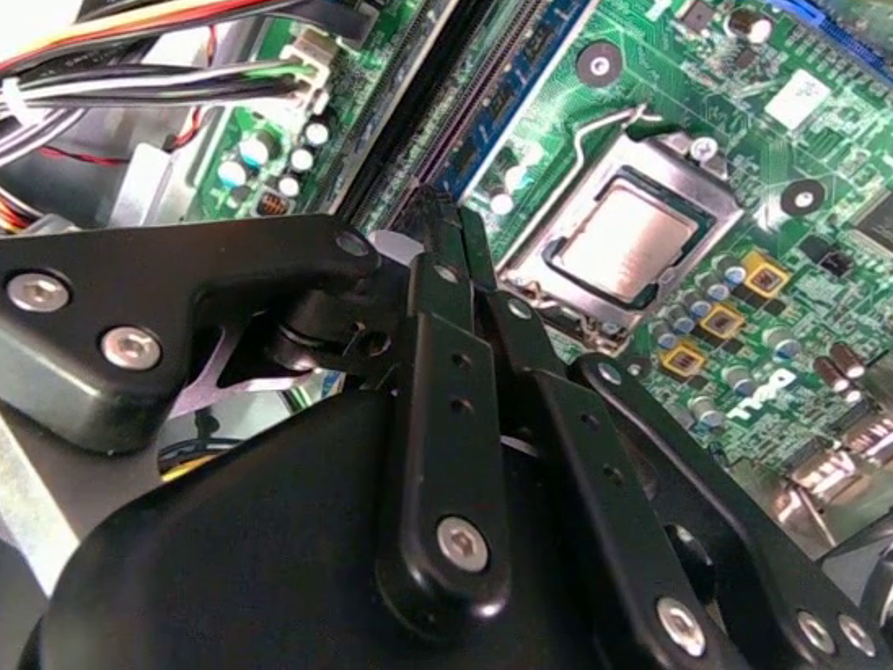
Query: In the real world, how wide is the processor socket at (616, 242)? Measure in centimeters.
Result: 5.8
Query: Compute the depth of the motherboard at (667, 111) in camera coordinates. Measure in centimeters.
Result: 17.6
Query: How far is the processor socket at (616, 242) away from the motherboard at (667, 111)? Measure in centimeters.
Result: 3.9
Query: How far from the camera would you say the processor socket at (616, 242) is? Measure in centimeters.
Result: 19.2
